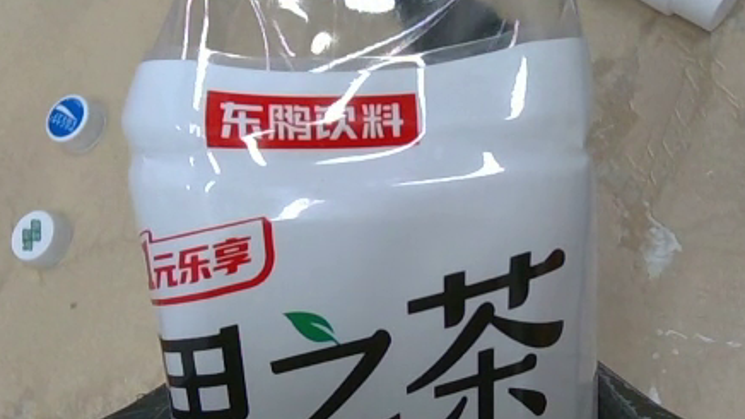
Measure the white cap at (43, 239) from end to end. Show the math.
Real span: about 3.2 cm
Edges: (12, 239), (70, 239)
Apparent span = 70 - 12 = 58 px
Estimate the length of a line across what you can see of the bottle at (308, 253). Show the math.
Real span: about 6.0 cm
Edges: (146, 256), (590, 248)
Apparent span = sqrt((590 - 146)^2 + (256 - 248)^2) = 444 px
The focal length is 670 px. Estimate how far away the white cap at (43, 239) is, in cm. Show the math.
Depth = focal length * real span / apparent span = 670 * 3.2 / 58 = 37.0 cm
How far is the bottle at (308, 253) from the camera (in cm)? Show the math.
Depth = focal length * real span / apparent span = 670 * 6.0 / 444 = 9.1 cm
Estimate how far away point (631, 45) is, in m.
0.313
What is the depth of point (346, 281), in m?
0.086
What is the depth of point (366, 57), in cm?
8.5
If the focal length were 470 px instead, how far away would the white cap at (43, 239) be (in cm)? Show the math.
Depth = focal length * real span / apparent span = 470 * 3.2 / 58 = 25.9 cm
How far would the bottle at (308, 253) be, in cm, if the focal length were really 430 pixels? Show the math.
Depth = focal length * real span / apparent span = 430 * 6.0 / 444 = 5.8 cm
